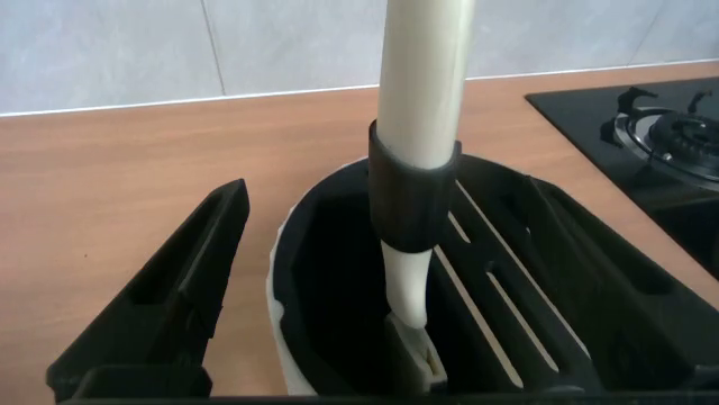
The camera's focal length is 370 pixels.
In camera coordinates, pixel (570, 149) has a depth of 0.575 m.
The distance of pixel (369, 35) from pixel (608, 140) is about 0.428 m.
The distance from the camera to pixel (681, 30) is 0.794 m.
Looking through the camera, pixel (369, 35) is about 0.621 m away.
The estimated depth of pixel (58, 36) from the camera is 0.519 m.
